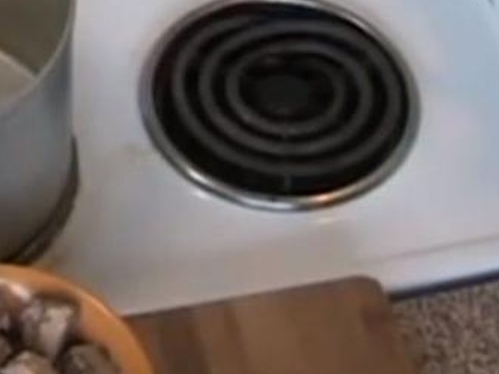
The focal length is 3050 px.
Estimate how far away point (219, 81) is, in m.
1.782
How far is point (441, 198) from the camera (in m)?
1.722
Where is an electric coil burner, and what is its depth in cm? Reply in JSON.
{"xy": [279, 102], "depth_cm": 177.7}
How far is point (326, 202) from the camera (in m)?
1.722
